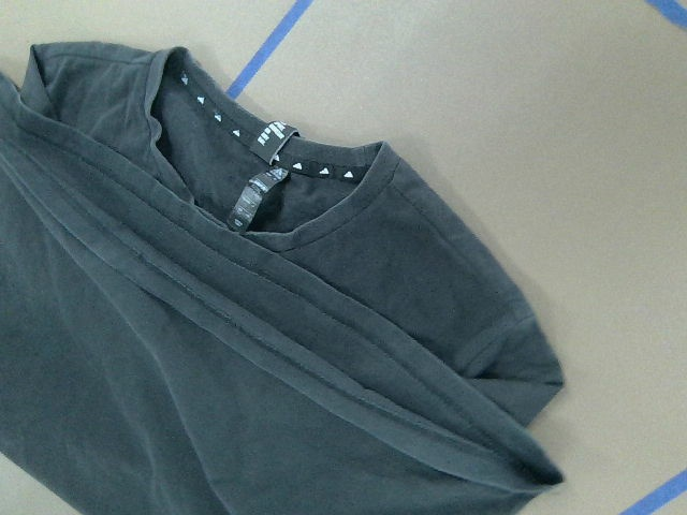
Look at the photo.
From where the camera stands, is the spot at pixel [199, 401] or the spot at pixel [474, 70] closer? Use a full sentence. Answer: Of the spot at pixel [199, 401] and the spot at pixel [474, 70], the one in front from the camera's view is the spot at pixel [474, 70].
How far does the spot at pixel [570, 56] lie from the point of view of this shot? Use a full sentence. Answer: The spot at pixel [570, 56] lies at roughly 0.305 m from the camera.
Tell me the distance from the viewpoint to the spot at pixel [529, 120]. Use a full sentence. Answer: From the viewpoint of this photo, the spot at pixel [529, 120] is 0.315 m away.
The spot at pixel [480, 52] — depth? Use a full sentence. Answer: The depth at the spot at pixel [480, 52] is 0.321 m.
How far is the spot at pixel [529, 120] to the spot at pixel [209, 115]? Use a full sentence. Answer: The Euclidean distance from the spot at pixel [529, 120] to the spot at pixel [209, 115] measures 0.228 m.
